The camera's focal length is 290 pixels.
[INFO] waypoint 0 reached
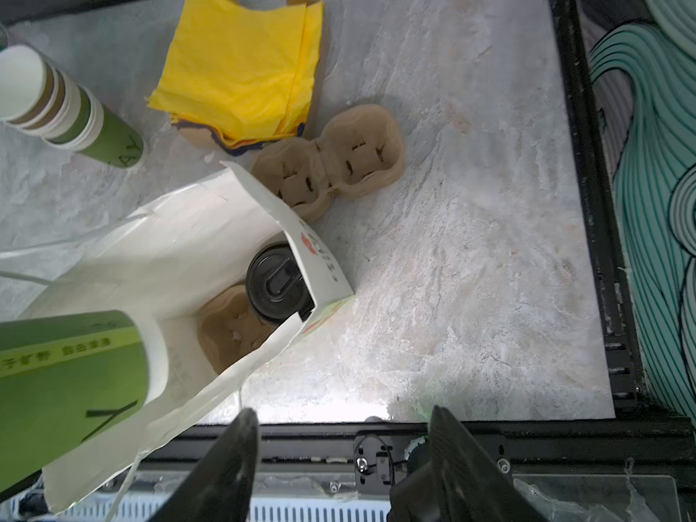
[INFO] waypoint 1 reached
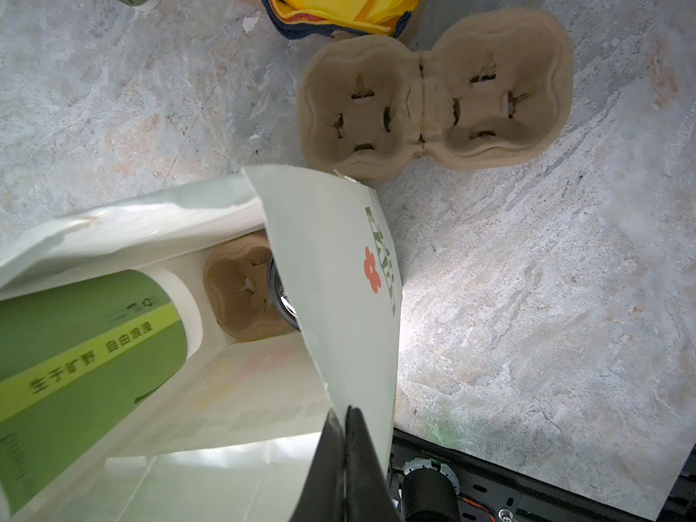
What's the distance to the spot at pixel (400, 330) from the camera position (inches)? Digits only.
13.8
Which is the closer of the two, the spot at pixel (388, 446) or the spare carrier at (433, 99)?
spot at pixel (388, 446)
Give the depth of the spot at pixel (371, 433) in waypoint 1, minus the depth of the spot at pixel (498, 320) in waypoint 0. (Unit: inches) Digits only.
-13.1
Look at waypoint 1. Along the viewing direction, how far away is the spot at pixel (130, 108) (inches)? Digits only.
14.2
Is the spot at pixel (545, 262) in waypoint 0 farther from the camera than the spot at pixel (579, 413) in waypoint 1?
yes
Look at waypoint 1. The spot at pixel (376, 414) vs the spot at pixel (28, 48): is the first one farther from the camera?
no
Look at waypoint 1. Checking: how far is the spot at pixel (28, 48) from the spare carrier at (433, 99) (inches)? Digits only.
20.8
